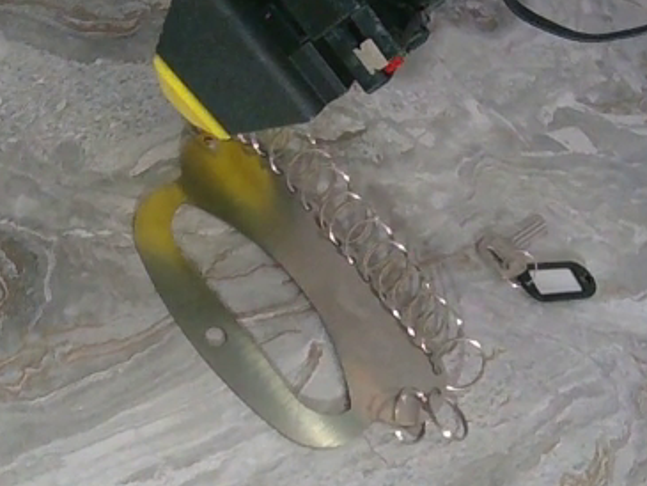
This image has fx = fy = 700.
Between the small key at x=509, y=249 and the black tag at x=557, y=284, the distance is three centimetres.
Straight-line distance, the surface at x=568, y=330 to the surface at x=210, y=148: nineteen centimetres.
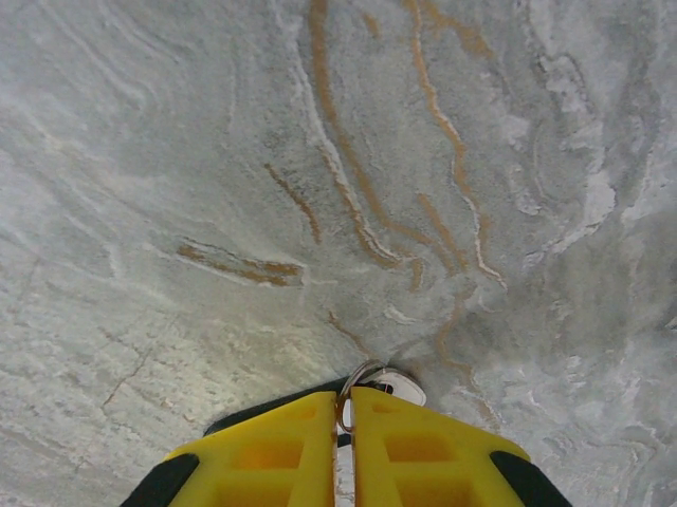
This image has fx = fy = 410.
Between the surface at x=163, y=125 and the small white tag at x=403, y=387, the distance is eight centimetres.
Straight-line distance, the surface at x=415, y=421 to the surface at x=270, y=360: four centimetres.
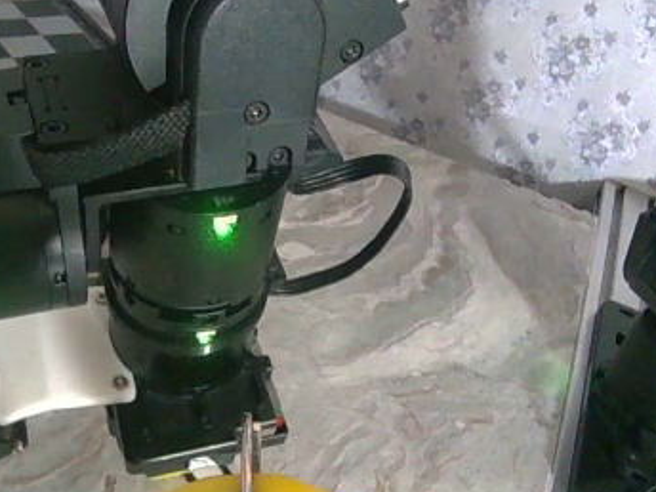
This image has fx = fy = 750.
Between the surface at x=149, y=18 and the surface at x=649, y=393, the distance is thirty-eight centimetres.
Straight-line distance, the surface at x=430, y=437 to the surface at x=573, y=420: ten centimetres.
